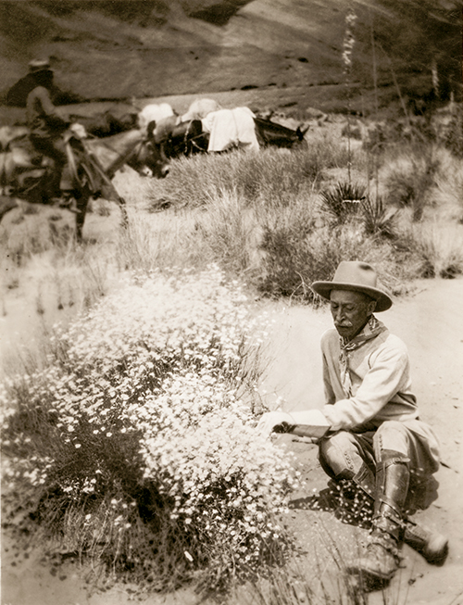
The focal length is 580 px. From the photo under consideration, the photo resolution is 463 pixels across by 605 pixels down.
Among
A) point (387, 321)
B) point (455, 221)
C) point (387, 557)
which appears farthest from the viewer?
point (455, 221)

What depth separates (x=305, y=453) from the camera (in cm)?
312

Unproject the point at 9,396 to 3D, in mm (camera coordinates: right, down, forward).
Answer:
(-1221, 515, 3172)

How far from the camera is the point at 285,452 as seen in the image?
10.3ft

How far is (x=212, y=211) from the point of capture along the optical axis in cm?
453

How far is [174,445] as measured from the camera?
2.79 m

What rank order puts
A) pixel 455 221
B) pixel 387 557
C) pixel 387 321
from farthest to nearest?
pixel 455 221 > pixel 387 321 > pixel 387 557

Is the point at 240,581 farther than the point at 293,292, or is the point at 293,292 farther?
the point at 293,292

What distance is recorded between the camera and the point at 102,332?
334 centimetres

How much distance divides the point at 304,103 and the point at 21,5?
8.01 feet

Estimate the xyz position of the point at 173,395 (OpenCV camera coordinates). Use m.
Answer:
(-0.30, 0.48, 2.98)

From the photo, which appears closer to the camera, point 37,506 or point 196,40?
point 37,506

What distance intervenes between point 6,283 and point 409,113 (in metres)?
3.22

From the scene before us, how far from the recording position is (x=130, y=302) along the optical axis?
3.54 meters

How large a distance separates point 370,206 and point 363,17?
1.21 metres

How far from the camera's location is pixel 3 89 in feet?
12.0

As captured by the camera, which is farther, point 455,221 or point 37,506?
point 455,221

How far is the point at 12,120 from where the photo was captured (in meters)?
3.86

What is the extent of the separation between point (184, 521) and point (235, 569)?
33 centimetres

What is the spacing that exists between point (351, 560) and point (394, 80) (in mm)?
3307

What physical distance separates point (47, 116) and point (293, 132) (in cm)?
209

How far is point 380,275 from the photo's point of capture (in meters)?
3.92

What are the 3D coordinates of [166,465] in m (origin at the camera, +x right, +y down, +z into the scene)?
(-0.33, 0.81, 2.88)
